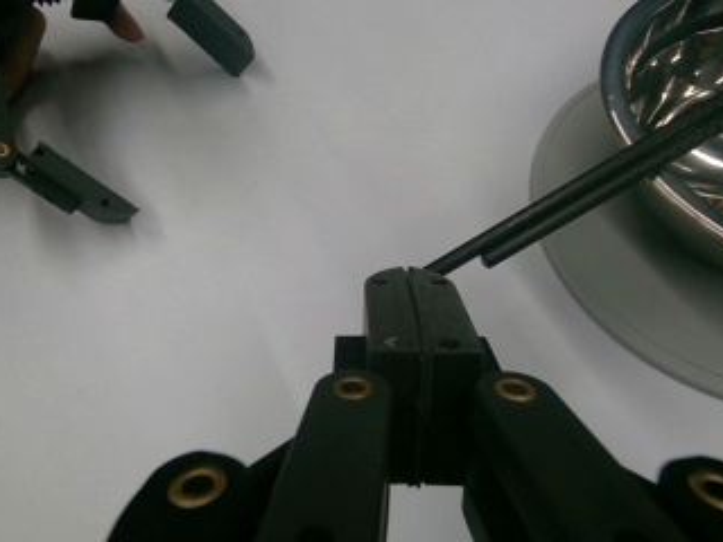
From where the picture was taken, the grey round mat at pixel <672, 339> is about 16.5 centimeters away.
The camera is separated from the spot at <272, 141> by 22.4 centimeters.
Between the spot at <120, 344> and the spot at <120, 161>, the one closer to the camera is the spot at <120, 344>.
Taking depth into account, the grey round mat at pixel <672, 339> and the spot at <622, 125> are 7.4 centimeters apart.
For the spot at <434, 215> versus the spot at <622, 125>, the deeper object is the spot at <434, 215>.
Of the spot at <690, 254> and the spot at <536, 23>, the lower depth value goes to the spot at <690, 254>.
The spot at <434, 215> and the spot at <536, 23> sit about 12.9 centimeters from each other.
